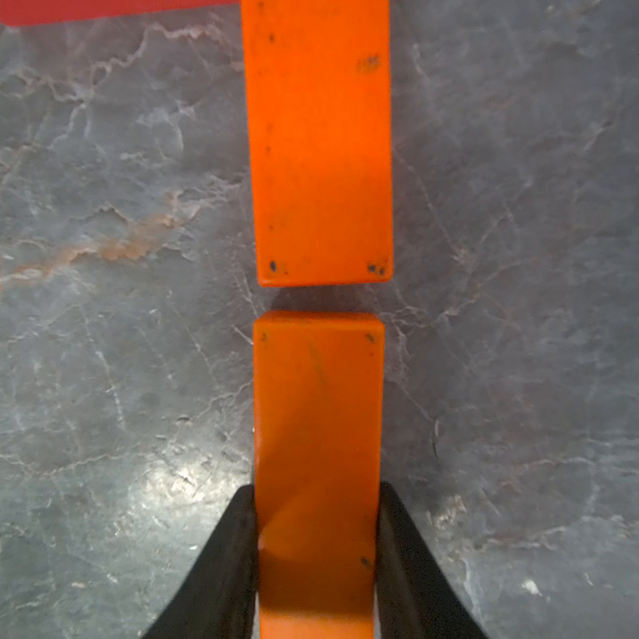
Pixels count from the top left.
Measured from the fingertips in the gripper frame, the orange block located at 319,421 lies 0.0 centimetres to the left, 3.4 centimetres up and 0.4 centimetres back.
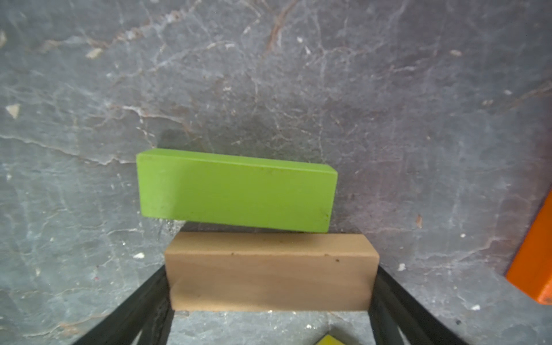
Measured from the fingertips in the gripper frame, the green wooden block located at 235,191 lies 1.5 centimetres to the left, 4.5 centimetres up and 0.2 centimetres forward.
